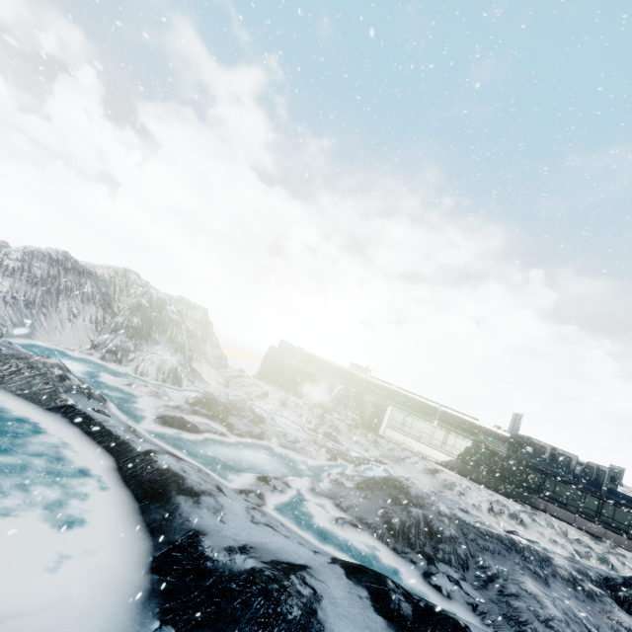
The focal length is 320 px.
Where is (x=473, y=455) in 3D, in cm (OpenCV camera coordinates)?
(1290, 1145, 2589)

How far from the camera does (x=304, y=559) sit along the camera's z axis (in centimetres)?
767

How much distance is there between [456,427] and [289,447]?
23033 mm

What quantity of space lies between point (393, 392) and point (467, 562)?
2091cm

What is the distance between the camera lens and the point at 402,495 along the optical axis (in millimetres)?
13312

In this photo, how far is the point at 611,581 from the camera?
1415cm

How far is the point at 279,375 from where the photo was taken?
33.1 meters

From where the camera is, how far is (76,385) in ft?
40.1

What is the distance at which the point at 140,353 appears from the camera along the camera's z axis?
21547 mm

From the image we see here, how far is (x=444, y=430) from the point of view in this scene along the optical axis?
27.0m

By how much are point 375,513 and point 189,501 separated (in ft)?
24.6

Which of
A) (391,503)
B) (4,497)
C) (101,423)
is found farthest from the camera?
(391,503)

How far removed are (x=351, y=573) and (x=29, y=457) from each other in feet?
28.2

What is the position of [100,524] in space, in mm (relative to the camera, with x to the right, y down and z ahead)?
(-4614, 4466, 6758)

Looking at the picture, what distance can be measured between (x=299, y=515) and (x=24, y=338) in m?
17.1

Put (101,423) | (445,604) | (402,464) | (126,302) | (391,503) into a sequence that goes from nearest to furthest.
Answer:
(445,604), (101,423), (391,503), (402,464), (126,302)

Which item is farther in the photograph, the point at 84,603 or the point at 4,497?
the point at 4,497

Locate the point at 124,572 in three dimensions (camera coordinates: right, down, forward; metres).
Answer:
(-3.50, 4.69, 5.79)

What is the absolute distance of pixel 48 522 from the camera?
6.38 meters

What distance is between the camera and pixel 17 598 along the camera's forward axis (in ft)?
15.6

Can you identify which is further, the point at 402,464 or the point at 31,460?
the point at 402,464

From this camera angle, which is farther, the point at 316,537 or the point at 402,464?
the point at 402,464

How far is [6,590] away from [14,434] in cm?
547
